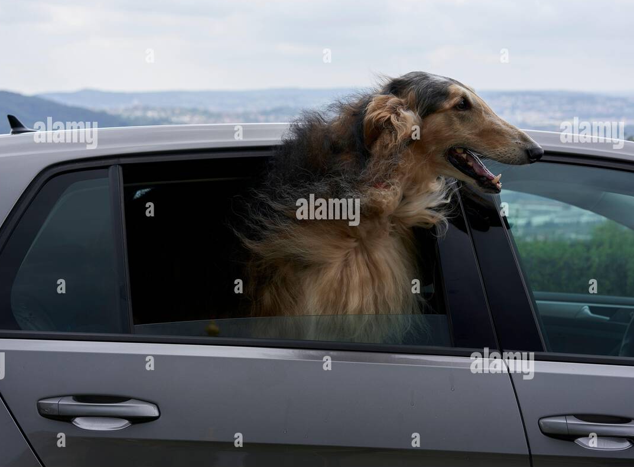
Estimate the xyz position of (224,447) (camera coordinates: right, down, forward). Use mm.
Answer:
(-284, 660, 2063)

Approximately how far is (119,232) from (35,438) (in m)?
0.70

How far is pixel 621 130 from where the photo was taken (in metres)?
2.86

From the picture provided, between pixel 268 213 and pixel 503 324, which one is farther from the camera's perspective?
pixel 268 213

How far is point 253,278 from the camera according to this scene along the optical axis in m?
2.64

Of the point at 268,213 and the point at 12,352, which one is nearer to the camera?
the point at 12,352

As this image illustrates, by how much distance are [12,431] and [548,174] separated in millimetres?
2109

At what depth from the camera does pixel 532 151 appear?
8.25ft

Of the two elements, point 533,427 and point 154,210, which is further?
point 154,210

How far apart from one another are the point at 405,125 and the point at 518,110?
2.77 meters

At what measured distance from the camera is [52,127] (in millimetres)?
2610

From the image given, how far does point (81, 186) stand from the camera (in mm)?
2319

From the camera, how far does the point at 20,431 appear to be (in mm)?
2038

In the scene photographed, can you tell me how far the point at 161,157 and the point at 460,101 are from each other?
1.27m

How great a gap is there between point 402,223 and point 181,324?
37.3 inches

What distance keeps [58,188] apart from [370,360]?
1193mm

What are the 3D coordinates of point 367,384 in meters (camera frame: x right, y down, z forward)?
(0.16, 0.47, 2.08)

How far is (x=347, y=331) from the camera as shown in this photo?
2412mm

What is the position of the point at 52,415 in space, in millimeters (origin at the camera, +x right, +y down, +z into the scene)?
(-803, 551, 2039)

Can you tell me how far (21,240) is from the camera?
2.21 m

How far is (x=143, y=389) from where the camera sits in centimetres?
206
